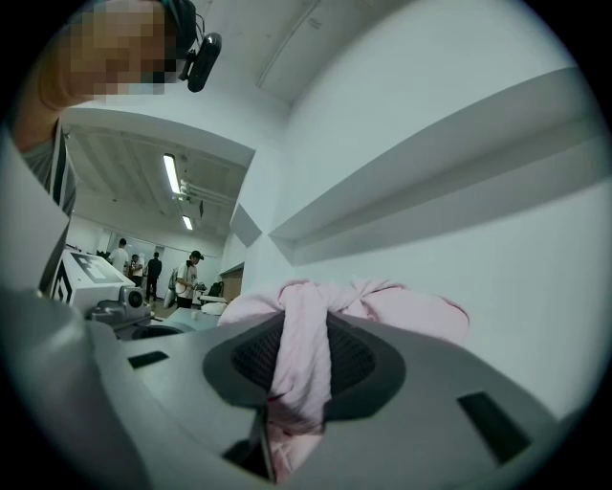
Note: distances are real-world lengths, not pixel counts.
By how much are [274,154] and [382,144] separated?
0.926 metres

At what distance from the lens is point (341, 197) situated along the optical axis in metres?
0.422

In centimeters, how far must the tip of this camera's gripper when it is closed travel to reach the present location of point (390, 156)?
34.1

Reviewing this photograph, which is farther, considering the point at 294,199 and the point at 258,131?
the point at 258,131

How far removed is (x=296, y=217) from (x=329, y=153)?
262 millimetres

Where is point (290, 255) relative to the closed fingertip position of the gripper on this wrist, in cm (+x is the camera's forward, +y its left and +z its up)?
(73.5, 8.7, -0.9)

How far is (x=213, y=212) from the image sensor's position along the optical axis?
3793 millimetres

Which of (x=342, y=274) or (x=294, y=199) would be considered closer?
(x=342, y=274)

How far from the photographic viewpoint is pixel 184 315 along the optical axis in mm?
1188

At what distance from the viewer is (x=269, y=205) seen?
2.758 feet

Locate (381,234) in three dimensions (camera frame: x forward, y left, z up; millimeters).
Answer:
(399, -221, 28)

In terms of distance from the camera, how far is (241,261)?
147.3cm

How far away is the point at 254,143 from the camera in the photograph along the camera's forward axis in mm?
971

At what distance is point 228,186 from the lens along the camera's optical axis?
2.691 meters

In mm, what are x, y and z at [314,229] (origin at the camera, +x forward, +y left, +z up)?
(671, -37, 71)

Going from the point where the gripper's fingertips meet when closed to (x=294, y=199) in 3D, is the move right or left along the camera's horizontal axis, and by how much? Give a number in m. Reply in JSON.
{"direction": "left", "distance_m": 0.043}

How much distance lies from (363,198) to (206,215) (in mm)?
4867

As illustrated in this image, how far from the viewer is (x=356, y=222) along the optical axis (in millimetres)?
485

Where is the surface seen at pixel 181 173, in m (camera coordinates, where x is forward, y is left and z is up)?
(2.293, 2.620, 1.483)

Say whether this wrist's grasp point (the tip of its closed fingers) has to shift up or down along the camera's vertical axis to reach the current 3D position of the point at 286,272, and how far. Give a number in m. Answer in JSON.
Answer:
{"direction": "down", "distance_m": 0.106}

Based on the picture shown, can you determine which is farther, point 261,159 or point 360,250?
point 261,159

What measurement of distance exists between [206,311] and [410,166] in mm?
2189

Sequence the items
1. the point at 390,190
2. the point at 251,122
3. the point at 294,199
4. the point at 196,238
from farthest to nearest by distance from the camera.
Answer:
the point at 196,238, the point at 251,122, the point at 294,199, the point at 390,190

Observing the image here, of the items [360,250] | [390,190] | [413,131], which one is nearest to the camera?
[413,131]

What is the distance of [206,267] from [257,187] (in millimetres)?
5084

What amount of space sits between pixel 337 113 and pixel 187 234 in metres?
5.875

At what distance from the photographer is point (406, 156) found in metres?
0.248
